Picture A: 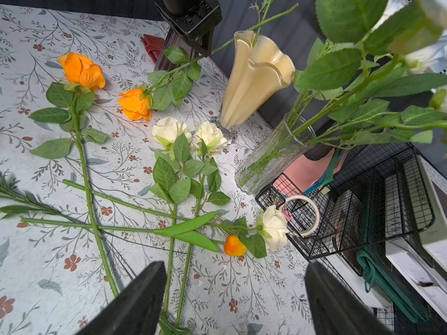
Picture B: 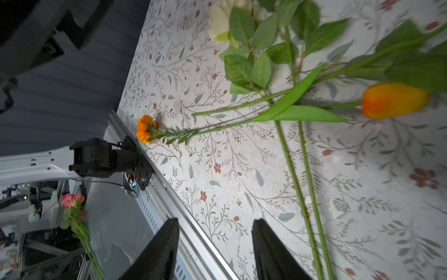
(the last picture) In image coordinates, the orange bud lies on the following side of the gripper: right.
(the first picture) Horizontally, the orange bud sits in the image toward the left.
